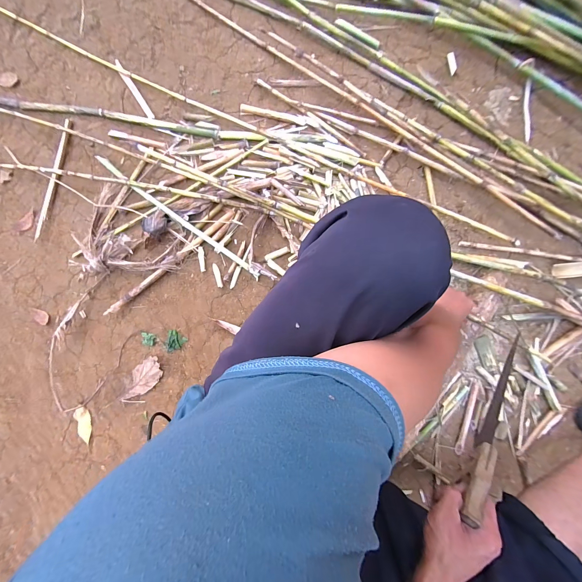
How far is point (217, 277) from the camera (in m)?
0.699
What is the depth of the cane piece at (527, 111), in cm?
65.0
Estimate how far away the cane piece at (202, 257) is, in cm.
71.0
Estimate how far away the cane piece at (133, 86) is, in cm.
75.4
